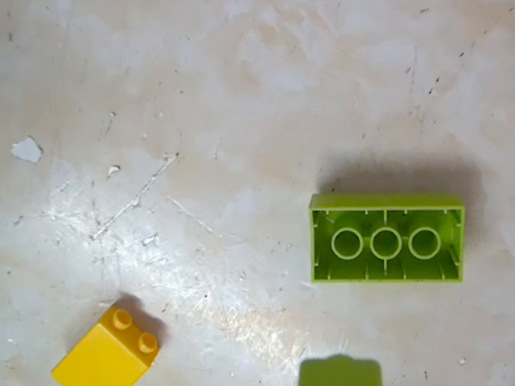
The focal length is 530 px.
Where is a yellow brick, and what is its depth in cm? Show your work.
Location: (108, 362)
Edge pixels: (83, 338), (134, 384)
Size in pixels = sqrt((134 - 83)**2 + (384 - 338)**2) = 69 px
Physical size ~ 3.1 cm
Depth = focal length * physical size / size in pixels = 530 * 3.1 / 69 = 23.8 cm
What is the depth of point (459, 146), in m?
0.23
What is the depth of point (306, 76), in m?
0.23
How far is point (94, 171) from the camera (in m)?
0.24
